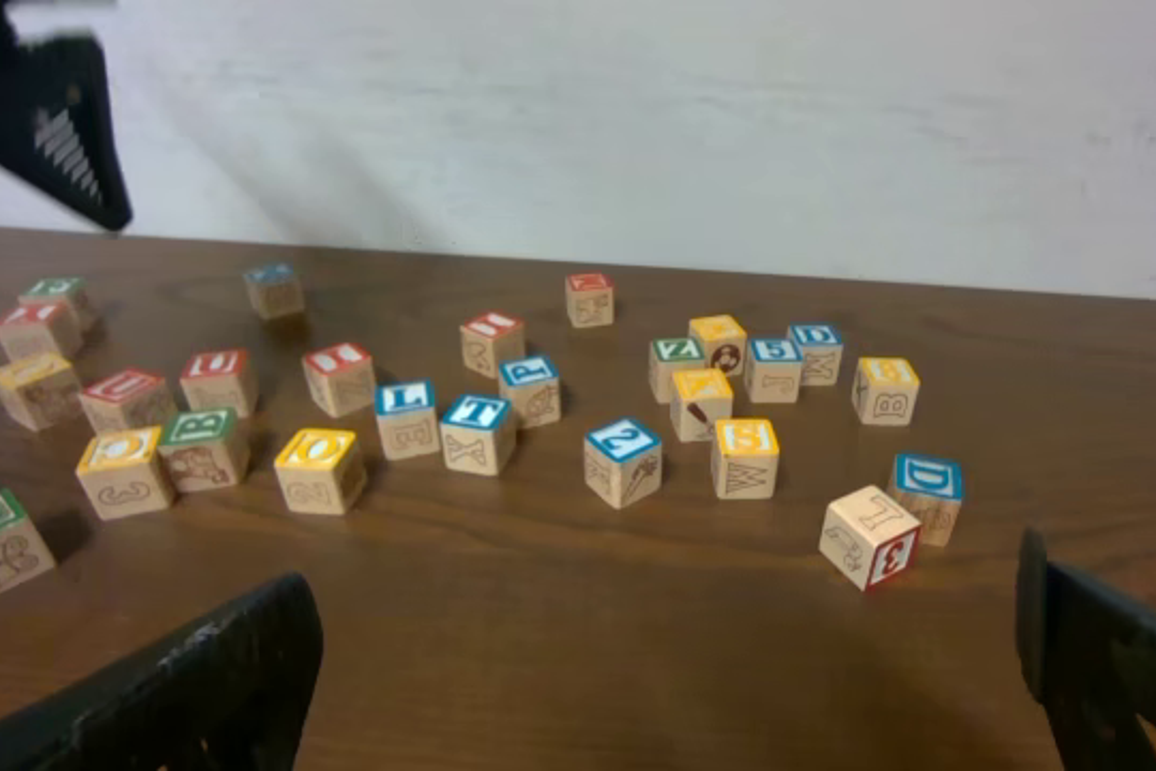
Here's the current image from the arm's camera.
Operator: To put the yellow-faced cube at pixel (887, 384) dead centre, is aiming the camera a bit more to the left the correct fix?
Robot: no
Operator: Say the yellow-faced cube at pixel (887, 384) is blown leftward. Does it drift toward the edge or the middle of the image?
Robot: the middle
Operator: Would the wooden cube at pixel (868, 545) sit on the left once the photo is rotated through 180 degrees?
Robot: yes
